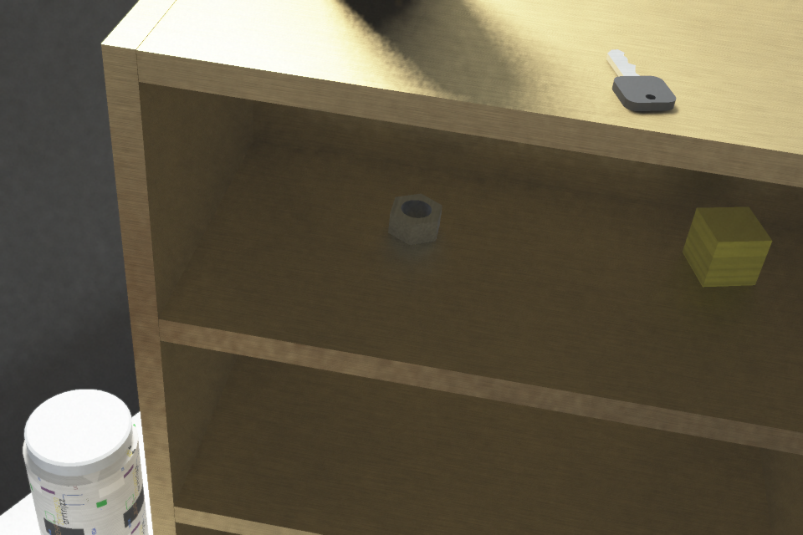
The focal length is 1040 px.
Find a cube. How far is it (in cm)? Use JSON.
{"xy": [726, 247], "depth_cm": 52.4}
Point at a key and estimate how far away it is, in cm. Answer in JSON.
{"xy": [638, 87], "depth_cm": 40.2}
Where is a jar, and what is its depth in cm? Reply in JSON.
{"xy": [85, 466], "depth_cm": 76.6}
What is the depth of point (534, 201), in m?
0.587
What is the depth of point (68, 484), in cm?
77.1
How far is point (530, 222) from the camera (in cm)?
57.1
